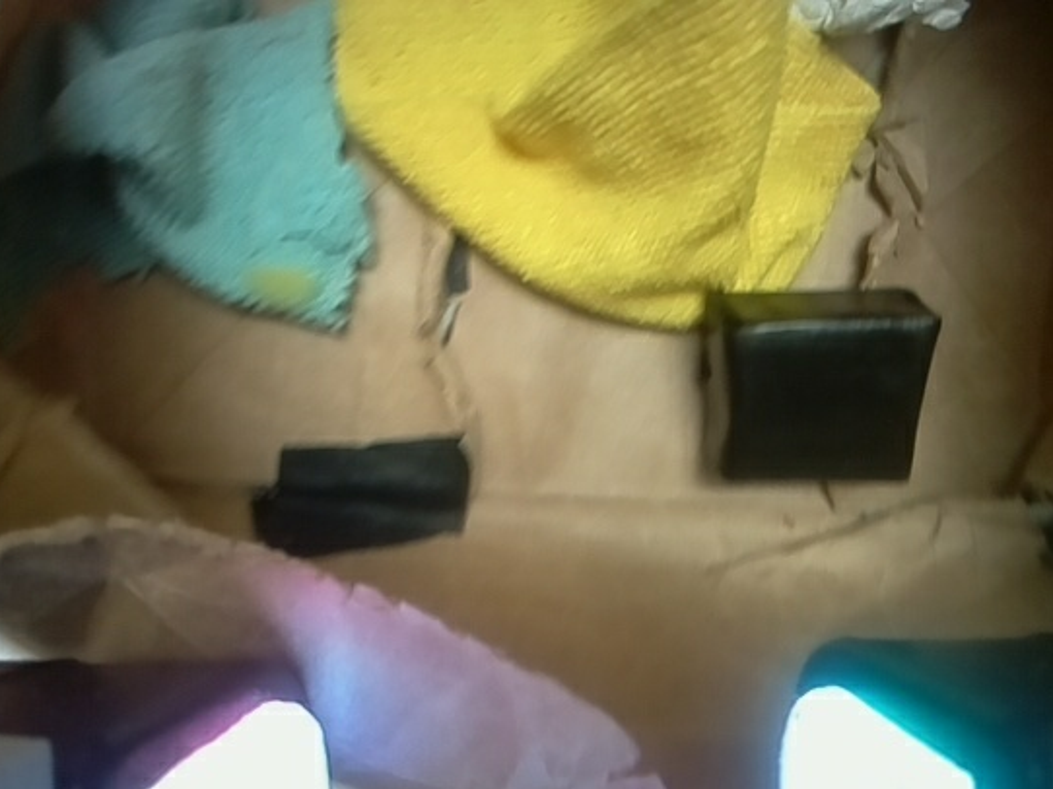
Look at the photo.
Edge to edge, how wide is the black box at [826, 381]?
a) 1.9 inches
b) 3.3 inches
a
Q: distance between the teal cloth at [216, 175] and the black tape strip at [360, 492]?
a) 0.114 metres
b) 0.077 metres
b
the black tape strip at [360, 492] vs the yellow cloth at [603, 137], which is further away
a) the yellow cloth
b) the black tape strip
b
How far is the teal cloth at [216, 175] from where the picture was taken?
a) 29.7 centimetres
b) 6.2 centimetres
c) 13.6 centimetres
c
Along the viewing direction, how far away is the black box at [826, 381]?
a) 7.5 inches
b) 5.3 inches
b
